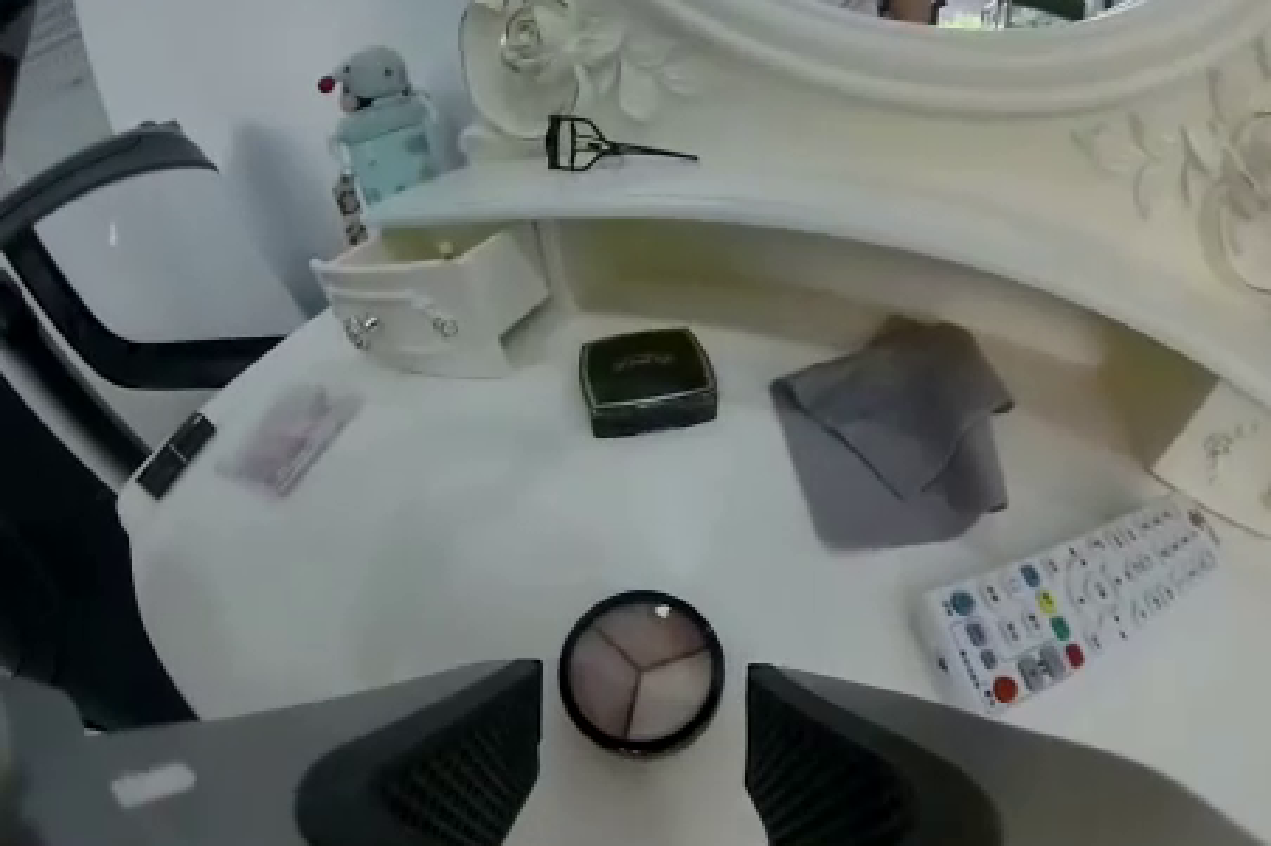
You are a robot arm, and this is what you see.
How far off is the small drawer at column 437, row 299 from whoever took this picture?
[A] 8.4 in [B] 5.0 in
[A]
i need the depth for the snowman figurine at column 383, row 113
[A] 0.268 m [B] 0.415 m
[A]
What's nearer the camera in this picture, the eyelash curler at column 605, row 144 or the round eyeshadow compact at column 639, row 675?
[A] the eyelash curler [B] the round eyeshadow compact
[B]
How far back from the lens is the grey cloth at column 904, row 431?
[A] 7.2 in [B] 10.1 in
[A]
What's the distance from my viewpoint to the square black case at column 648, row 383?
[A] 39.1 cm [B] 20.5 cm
[B]
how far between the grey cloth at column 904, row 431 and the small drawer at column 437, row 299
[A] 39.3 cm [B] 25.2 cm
[B]
